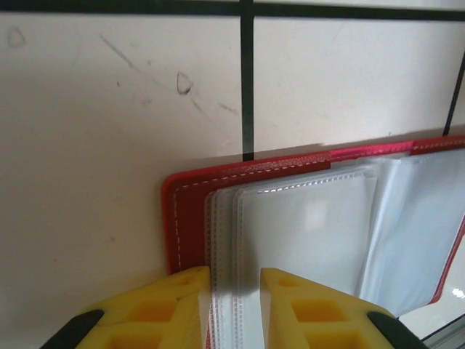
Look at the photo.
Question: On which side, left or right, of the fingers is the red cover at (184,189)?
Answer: left

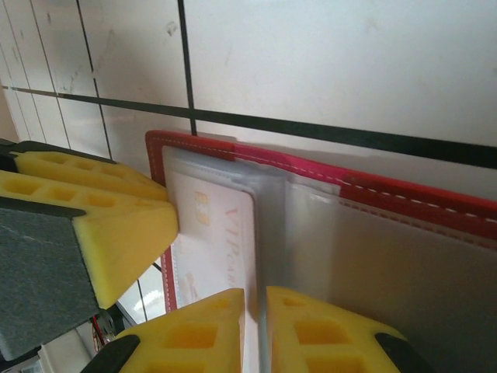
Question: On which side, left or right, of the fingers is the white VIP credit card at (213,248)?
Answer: left

